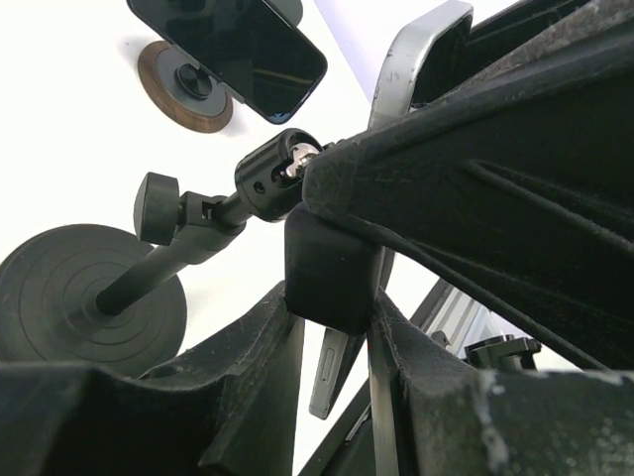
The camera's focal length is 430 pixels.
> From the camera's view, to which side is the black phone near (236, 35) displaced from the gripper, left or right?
left
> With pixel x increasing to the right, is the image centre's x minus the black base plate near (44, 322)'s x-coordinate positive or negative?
positive
